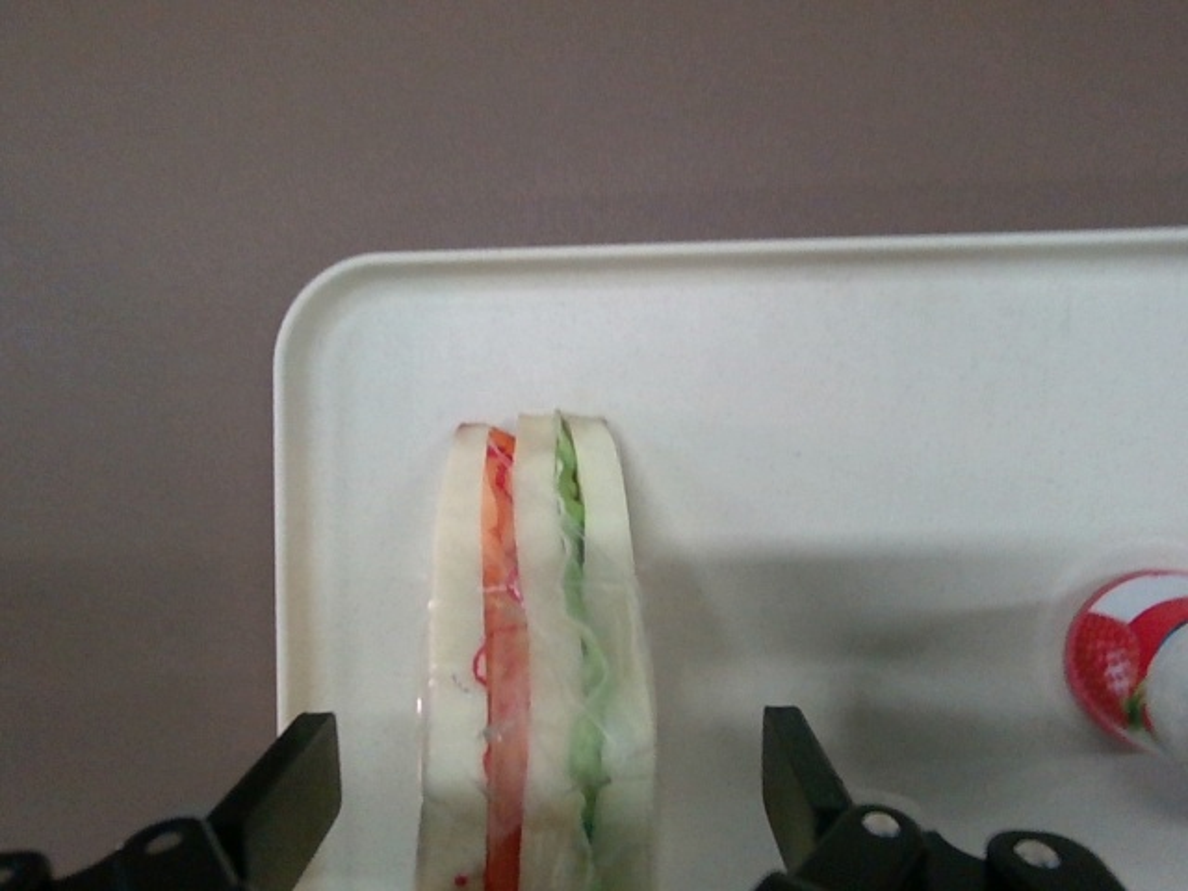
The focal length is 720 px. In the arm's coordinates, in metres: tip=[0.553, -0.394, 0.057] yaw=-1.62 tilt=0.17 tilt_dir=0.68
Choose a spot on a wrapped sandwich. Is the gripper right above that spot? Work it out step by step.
Wrapped sandwich: at (539, 650)
Going straight down, the gripper lands at: (546, 686)
Gap right in the image ~ 0.000 m
Gap up in the image ~ 0.011 m
Image right, in the arm's axes = (cos(yaw), sin(yaw)) = (cos(-1.62), sin(-1.62)) = (-0.049, -0.999)
Image up, in the arm's axes = (-sin(yaw), cos(yaw)) = (0.999, -0.049)
Move = gap right * image right + gap up * image up = 0.000 * (-0.049, -0.999) + 0.011 * (0.999, -0.049) = (0.011, -0.001) m
New position = tip + move = (0.553, -0.394) + (0.011, -0.001) = (0.564, -0.395) m
Length of the move = sqrt(0.011**2 + (-0.001)**2) = 0.011 m
Lined up (within 0.02 m)? 0.011 < 0.02, so yes
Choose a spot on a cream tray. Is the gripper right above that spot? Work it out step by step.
Cream tray: at (891, 409)
Going straight down, the gripper lands at: (546, 686)
Gap right in the image ~ 0.091 m
Gap up in the image ~ 0.064 m
Image right, in the arm's axes = (cos(yaw), sin(yaw)) = (cos(-1.62), sin(-1.62)) = (-0.049, -0.999)
Image up, in the arm's axes = (-sin(yaw), cos(yaw)) = (0.999, -0.049)
Move = gap right * image right + gap up * image up = 0.091 * (-0.049, -0.999) + 0.064 * (0.999, -0.049) = (0.059, -0.094) m
New position = tip + move = (0.553, -0.394) + (0.059, -0.094) = (0.612, -0.488) m
Length of the move = sqrt(0.059**2 + (-0.094)**2) = 0.111 m
Lined up (within 0.02 m)? 0.111 >= 0.02, so no
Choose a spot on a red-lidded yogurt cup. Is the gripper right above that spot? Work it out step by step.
Red-lidded yogurt cup: at (1133, 659)
Going straight down, the gripper lands at: (546, 686)
Gap right in the image ~ 0.142 m
Gap up in the image ~ 0.000 m
Image right, in the arm's axes = (cos(yaw), sin(yaw)) = (cos(-1.62), sin(-1.62)) = (-0.049, -0.999)
Image up, in the arm's axes = (-sin(yaw), cos(yaw)) = (0.999, -0.049)
Move = gap right * image right + gap up * image up = 0.142 * (-0.049, -0.999) + 0.000 * (0.999, -0.049) = (-0.007, -0.142) m
New position = tip + move = (0.553, -0.394) + (-0.007, -0.142) = (0.546, -0.536) m
Length of the move = sqrt((-0.007)**2 + (-0.142)**2) = 0.142 m
Lined up (within 0.02 m)? 0.142 >= 0.02, so no
